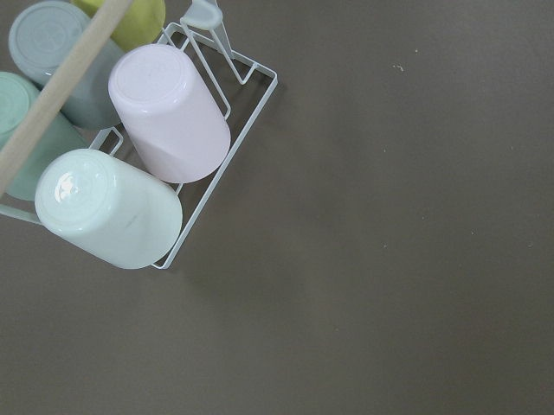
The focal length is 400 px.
Operator: How far is the point at [215, 387] from me, looking through this camera? Roughly is fine.
Robot: 361mm
Operator: Based on this photo, what's the distance between the point at [138, 226] and the point at [221, 187]? Roughly is fine.
Robot: 139mm
Operator: is the camera less than 200mm away from the point at [213, 375]
Answer yes or no.
Robot: no
Operator: How far does the point at [138, 226] lie from the point of view of this shot? Roughly is fine.
Robot: 263mm
Operator: The point at [371, 367] — depth? Roughly is fine.
Robot: 358mm
Operator: In three-dimensional space, how far apart are the point at [363, 388] and the point at [215, 387]? Roughly is fine.
Robot: 131mm
Operator: Distance, the point at [262, 388] to the point at [213, 375]? Roughly is fine.
Robot: 46mm
Operator: The point at [221, 187] closer than 300mm to the lens? Answer yes or no.
Robot: no
